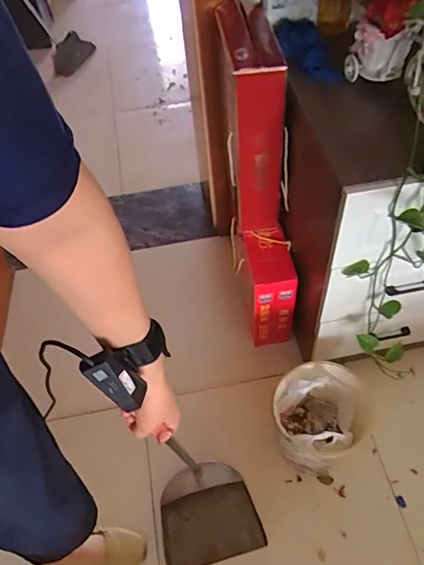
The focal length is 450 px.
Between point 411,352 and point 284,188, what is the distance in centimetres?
61.6

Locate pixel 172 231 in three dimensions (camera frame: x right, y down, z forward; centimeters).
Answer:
(-13.1, -17.1, 156.0)

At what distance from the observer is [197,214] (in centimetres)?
164.4

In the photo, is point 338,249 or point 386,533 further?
point 386,533

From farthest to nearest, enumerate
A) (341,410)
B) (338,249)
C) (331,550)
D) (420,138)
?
(341,410) > (331,550) > (338,249) > (420,138)

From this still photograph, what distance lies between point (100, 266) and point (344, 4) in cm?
80.6

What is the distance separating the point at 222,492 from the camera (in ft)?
3.608

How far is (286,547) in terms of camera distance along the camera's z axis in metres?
1.005

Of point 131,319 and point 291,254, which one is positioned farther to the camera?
point 291,254

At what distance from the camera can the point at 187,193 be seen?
168.0cm

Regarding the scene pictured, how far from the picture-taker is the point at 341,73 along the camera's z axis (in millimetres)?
909

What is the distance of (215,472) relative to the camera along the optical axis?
41.46 inches

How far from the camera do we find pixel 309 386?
95.0cm

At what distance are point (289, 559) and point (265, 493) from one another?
0.506ft

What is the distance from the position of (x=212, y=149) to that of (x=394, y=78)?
53.5 cm

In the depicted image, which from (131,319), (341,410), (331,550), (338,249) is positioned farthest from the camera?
(341,410)

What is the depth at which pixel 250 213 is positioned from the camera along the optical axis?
120.3 cm

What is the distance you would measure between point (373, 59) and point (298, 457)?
827 mm

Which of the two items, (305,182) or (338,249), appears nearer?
(338,249)

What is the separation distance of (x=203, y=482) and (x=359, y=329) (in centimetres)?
53.1

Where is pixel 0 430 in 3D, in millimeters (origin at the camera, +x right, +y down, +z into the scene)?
(-242, 170, 520)

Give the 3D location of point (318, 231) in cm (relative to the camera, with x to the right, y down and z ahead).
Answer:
(25.3, -12.0, 107.0)

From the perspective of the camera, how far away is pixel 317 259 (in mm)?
1107
